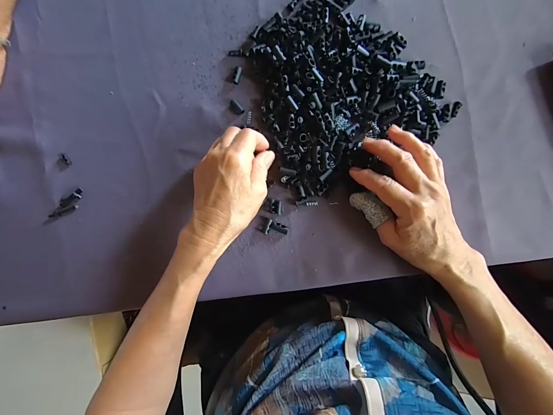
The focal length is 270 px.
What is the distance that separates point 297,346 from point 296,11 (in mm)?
375

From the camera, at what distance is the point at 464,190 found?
0.981 ft

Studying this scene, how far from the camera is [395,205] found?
10.01 inches

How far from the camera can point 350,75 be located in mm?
293

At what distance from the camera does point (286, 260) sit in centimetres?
30.9

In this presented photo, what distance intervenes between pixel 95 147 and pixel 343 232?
31.2 centimetres

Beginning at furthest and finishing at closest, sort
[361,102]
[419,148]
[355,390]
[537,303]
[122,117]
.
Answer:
[537,303], [122,117], [361,102], [419,148], [355,390]

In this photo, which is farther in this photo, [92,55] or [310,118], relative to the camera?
[92,55]

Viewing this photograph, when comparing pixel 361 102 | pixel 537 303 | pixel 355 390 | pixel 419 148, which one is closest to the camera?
pixel 355 390

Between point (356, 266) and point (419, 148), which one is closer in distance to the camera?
point (419, 148)

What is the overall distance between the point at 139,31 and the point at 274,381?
1.418ft

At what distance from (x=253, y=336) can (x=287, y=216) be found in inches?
7.35

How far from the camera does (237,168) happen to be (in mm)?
246

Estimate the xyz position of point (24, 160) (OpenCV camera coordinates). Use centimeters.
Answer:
(-31.3, -5.8, 33.9)

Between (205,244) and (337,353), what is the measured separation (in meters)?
0.182

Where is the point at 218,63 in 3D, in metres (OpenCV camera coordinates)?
(-0.069, -0.173, 0.327)

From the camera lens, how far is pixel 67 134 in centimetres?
33.6

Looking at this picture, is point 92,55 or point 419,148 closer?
point 419,148

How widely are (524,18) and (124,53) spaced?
1.527ft

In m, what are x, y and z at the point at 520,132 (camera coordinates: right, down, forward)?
(0.264, -0.081, 0.295)

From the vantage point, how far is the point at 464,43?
30.5cm

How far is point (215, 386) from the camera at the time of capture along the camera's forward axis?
0.366 meters

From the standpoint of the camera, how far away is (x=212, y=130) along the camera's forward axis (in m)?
0.324
